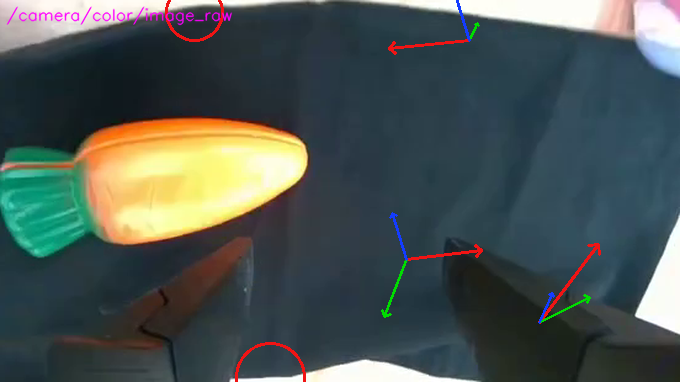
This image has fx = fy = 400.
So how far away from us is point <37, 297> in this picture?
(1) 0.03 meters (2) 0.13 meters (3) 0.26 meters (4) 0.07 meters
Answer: 2
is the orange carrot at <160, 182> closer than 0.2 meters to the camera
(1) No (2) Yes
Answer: 2
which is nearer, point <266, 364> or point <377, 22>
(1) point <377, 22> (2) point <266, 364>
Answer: 1
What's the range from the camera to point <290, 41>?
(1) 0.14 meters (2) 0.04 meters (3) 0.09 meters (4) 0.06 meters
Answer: 1
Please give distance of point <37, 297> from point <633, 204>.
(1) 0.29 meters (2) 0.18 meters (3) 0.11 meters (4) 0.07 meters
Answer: 1
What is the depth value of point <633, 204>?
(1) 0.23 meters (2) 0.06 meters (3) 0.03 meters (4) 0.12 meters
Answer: 1
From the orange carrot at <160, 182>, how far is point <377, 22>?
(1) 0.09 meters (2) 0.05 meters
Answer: 1
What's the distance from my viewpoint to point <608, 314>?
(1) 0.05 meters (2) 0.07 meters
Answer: 2
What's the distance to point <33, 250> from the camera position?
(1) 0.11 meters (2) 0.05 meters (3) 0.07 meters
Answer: 1
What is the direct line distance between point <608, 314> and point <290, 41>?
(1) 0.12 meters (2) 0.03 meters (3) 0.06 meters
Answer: 1
